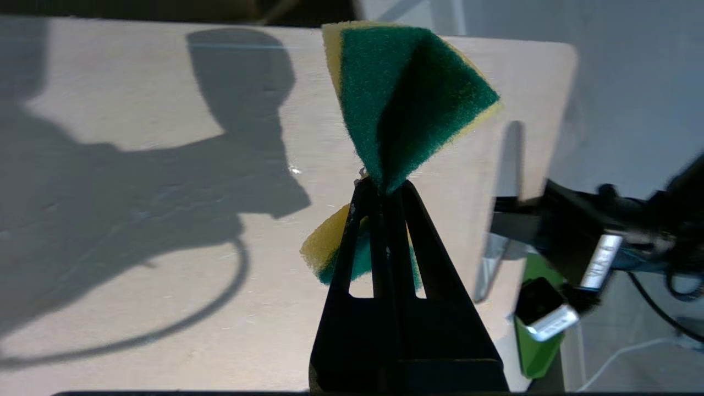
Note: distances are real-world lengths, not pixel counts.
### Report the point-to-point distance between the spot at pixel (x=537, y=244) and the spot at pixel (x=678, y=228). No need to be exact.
Around 4 in

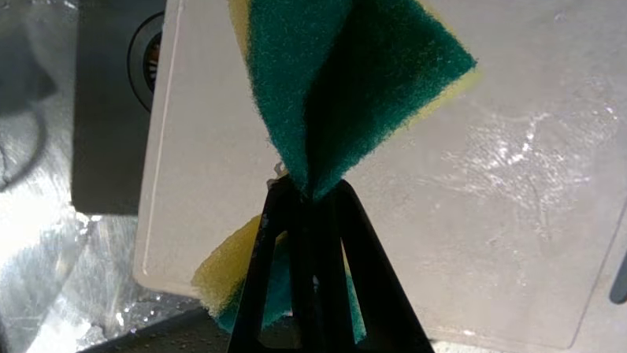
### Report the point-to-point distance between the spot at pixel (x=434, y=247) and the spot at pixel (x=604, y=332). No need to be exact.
Around 6 in

